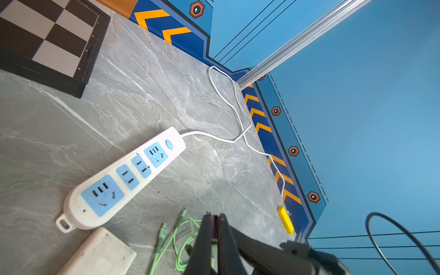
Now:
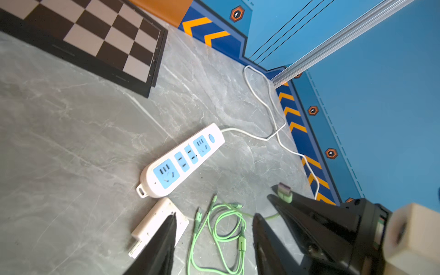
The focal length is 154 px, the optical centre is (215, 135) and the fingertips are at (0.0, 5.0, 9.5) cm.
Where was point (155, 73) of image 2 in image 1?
[89, 67]
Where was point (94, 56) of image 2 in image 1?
out of view
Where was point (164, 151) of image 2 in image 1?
[103, 165]
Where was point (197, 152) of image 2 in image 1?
[149, 162]
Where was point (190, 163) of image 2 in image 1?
[140, 177]
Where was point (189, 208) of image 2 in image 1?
[141, 233]
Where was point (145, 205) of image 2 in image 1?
[72, 242]
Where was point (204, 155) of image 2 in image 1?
[159, 165]
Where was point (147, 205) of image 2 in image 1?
[74, 241]
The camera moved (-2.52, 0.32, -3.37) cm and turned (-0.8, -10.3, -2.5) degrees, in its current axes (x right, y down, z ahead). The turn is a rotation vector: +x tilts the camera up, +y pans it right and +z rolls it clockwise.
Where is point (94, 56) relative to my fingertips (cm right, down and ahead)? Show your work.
Match in image 1: out of view, so can't triangulate
Estimated depth ≈ 22.0 cm
Right of the camera ≈ -17.2 cm
Down from the camera ≈ -10.5 cm
Offset = (right, down, depth) − fingertips = (-17.2, -10.5, 22.0) − (0.0, 5.0, 9.5) = (-17.2, -15.5, 12.5) cm
If I closed now, would that point be between the fingertips? no
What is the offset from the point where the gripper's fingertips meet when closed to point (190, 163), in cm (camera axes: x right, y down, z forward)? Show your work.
Match in image 1: (140, 177)
Lens distortion: small
With the camera's turn undone = (140, 177) rotated by (0.8, 10.3, 2.5) degrees = (170, 169)
Disparity in x = 170 − 190 = -20 px
Pixels from centre = 170 − 215 = -45 px
Depth = (focal length × move right − pixels from centre × move ahead) ÷ disparity = (154 × (-2.52) − (-45) × (-3.37)) ÷ (-20) = (-388.08 − 151.65) ÷ (-20) = -539.73 ÷ (-20) = 27.0 cm
Right of the camera ≈ -4.3 cm
Down from the camera ≈ 4.7 cm
Offset = (right, down, depth) − fingertips = (-4.3, 4.7, 27.0) − (0.0, 5.0, 9.5) = (-4.3, -0.3, 17.5) cm
If I closed now, would that point be between the fingertips? no
